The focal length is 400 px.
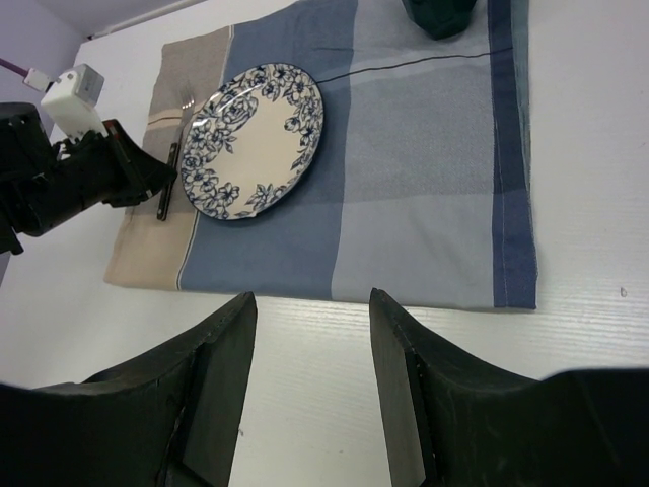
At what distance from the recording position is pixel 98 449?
0.172 feet

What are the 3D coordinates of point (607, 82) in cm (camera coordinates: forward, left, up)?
(34.7, -24.6, 14.3)

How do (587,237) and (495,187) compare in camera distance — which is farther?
(495,187)

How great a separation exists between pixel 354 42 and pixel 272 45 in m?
0.128

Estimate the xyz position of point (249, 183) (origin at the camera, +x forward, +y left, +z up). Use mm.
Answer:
(491, 94, 78)

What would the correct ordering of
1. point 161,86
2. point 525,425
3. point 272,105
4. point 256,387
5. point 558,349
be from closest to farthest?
point 525,425 → point 558,349 → point 256,387 → point 272,105 → point 161,86

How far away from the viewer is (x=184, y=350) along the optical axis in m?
0.089

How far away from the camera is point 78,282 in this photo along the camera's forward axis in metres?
0.598

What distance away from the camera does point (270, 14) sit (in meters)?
0.567

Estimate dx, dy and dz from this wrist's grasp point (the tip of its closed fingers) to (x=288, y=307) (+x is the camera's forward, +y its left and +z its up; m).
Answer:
(0.278, 0.035, -0.046)

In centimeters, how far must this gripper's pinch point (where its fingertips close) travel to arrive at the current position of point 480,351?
23.7

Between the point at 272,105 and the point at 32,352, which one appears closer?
the point at 272,105

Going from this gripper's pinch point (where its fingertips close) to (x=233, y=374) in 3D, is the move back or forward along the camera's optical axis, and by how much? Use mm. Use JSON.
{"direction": "back", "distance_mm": 38}

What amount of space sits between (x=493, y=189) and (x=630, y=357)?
167 millimetres

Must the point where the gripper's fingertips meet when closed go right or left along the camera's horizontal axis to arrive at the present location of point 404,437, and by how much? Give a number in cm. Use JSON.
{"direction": "right", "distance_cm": 2.2}

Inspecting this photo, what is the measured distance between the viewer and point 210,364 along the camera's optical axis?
8.9 centimetres

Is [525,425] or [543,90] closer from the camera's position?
[525,425]

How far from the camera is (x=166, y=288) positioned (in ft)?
1.671

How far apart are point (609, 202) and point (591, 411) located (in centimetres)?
36.0

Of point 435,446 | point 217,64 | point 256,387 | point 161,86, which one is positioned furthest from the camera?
point 161,86

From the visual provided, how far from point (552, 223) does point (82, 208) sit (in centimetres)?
45.8

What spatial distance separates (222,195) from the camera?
504mm

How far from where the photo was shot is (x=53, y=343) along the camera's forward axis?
23.10 inches

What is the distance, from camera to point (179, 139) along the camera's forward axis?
22.75 inches

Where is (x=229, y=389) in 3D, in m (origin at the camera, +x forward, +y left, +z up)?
(0.106, 0.026, -0.038)

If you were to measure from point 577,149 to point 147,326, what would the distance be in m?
0.512

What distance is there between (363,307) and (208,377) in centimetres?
31.0
